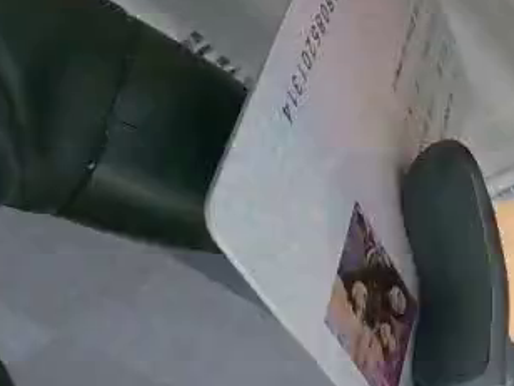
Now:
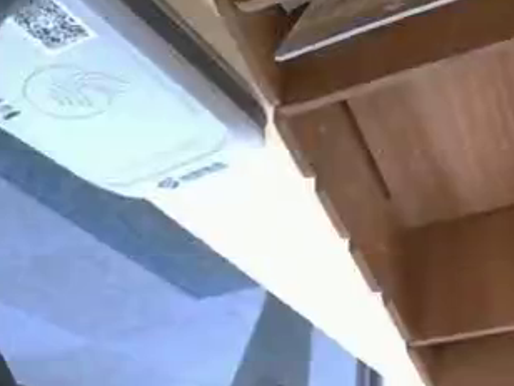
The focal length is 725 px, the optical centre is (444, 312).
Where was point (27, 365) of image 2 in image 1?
out of view
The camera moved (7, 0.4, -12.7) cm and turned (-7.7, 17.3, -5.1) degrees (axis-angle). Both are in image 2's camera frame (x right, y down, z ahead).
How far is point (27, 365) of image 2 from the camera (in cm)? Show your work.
In image 1: out of view, so can't triangulate
Depth by eye ≈ 261.8 cm
